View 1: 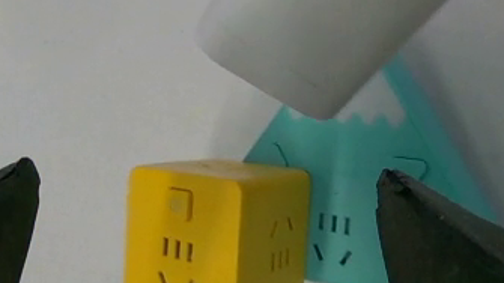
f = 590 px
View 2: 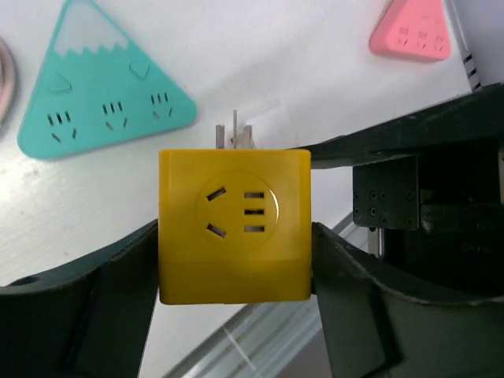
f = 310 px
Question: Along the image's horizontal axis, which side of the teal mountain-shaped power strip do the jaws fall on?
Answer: Right

